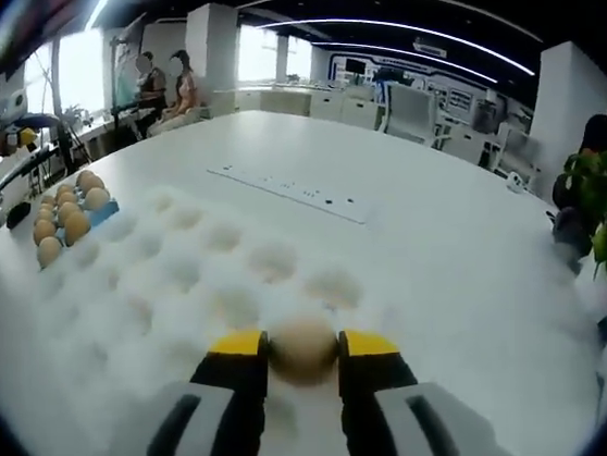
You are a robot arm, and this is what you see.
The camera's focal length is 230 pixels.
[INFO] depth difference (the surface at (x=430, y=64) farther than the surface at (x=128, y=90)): 364.3 centimetres
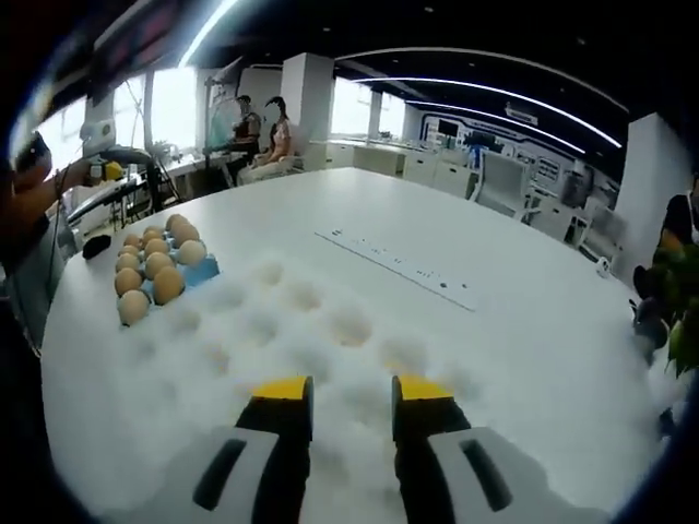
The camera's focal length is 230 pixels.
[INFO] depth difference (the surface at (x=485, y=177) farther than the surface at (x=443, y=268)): 114.5 centimetres
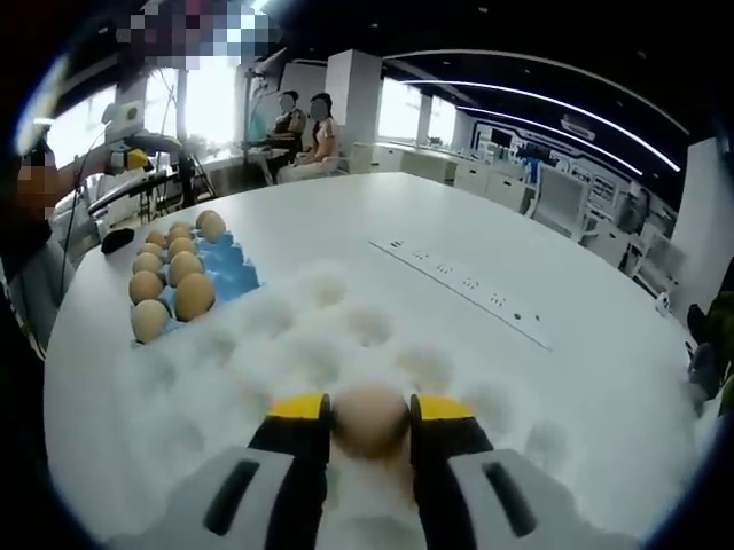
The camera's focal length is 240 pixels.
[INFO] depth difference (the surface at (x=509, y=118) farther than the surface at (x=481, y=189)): 272.0 centimetres
